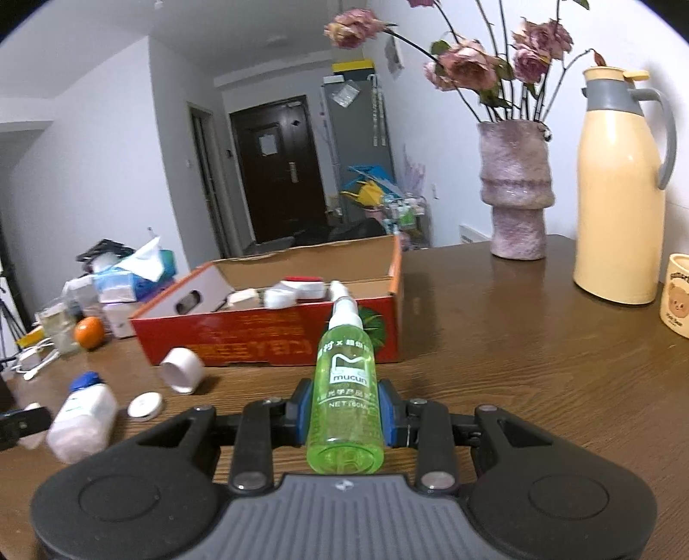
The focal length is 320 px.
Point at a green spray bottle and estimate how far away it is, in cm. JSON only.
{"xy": [345, 434], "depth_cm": 10.6}
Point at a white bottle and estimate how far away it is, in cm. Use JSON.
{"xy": [89, 438], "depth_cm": 19.9}
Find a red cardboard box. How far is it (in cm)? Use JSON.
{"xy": [180, 318], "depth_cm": 31.1}
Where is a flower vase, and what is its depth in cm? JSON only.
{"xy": [515, 169], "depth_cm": 41.0}
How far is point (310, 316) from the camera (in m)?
0.284
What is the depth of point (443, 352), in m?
0.300
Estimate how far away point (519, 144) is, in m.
0.388
